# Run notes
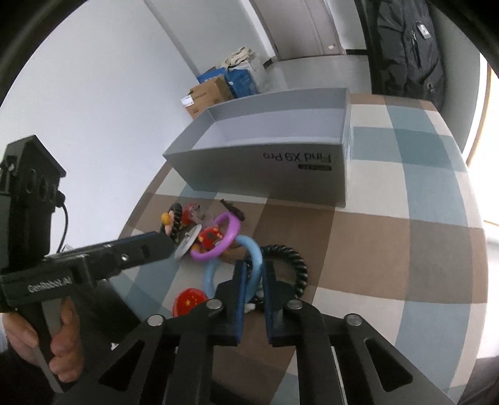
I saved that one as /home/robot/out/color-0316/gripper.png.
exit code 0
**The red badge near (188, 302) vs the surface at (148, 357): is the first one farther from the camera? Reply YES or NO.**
YES

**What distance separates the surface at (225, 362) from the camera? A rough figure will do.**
11cm

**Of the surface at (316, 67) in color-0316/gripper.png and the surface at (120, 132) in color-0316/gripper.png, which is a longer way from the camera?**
The surface at (316, 67) in color-0316/gripper.png

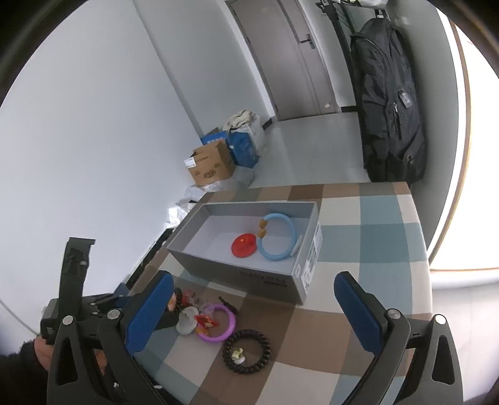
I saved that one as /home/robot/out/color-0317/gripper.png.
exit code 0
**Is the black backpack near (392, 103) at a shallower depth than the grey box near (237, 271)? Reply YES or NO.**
NO

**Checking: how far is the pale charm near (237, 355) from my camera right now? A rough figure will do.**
15cm

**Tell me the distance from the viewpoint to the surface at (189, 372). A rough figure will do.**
15cm

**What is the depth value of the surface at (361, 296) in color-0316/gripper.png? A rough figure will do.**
10cm

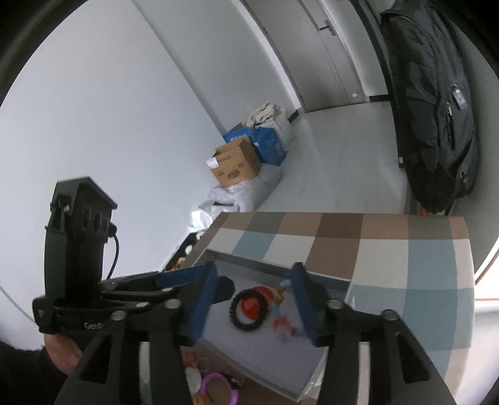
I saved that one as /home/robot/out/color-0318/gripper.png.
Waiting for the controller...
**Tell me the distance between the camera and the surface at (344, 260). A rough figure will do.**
20cm

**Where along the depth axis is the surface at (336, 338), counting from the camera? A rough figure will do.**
6cm

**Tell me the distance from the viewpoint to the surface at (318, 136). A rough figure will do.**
148cm

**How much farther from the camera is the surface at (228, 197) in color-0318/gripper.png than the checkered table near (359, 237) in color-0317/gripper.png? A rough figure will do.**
93cm

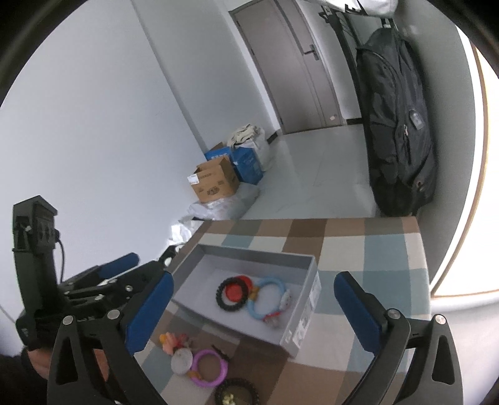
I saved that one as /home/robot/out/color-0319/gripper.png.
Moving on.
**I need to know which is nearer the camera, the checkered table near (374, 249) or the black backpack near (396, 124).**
The checkered table

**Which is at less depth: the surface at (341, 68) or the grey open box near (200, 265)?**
The grey open box near (200, 265)

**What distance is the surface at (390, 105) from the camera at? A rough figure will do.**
24cm

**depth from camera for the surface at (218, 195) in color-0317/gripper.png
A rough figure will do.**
44cm

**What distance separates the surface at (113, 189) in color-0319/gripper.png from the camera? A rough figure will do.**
83cm

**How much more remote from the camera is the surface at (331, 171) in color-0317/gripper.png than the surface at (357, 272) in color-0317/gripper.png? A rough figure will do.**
92cm

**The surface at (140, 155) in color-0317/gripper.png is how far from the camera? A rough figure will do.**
95cm

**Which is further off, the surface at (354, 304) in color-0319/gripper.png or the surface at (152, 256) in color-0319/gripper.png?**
The surface at (152, 256) in color-0319/gripper.png

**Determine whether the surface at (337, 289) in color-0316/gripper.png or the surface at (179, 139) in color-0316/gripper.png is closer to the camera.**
The surface at (337, 289) in color-0316/gripper.png

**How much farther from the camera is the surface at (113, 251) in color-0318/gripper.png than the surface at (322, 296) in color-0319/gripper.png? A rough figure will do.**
60cm

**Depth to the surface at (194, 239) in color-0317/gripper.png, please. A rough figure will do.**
29cm

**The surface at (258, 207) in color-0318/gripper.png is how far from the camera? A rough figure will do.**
112cm

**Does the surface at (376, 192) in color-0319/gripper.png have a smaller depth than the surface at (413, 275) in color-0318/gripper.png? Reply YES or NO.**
NO

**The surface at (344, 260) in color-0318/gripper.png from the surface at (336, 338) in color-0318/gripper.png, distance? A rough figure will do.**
17cm

